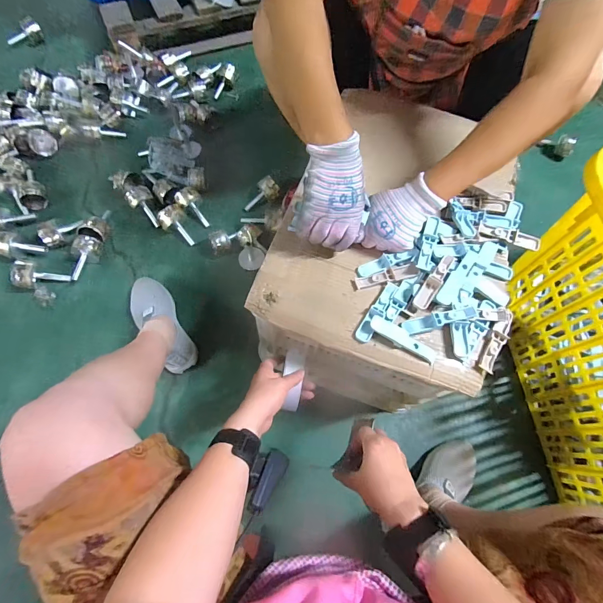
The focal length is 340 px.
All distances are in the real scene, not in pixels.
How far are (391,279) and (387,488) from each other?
0.890ft

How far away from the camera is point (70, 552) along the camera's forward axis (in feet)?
0.989

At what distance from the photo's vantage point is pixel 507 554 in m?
0.383

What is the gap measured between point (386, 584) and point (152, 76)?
52.71 inches

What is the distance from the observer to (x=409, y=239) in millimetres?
501

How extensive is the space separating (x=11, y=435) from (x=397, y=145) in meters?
0.698

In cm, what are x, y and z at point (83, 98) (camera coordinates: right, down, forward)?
(-62.1, -58.0, 97.5)

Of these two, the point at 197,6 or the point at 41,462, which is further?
the point at 197,6

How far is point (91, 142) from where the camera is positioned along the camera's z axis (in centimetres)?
93.3

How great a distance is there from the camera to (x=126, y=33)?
1043 mm

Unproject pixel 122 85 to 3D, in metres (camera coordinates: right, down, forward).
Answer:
(-0.540, -0.652, 1.029)

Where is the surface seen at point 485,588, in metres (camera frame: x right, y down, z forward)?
(0.161, 0.251, 0.299)

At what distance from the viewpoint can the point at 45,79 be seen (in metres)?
0.993

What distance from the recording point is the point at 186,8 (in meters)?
1.081

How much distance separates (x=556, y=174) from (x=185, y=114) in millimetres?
1164

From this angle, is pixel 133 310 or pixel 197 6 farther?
pixel 197 6

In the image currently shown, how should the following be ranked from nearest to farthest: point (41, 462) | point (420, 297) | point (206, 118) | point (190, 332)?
point (41, 462) < point (420, 297) < point (190, 332) < point (206, 118)

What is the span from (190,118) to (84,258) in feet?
1.669

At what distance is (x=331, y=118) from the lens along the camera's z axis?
0.416 m

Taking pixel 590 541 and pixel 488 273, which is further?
pixel 488 273

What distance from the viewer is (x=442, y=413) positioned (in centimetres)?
75.5

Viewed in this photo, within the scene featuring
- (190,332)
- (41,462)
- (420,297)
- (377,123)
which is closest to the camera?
(41,462)

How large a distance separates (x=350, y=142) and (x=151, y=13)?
1.089 m
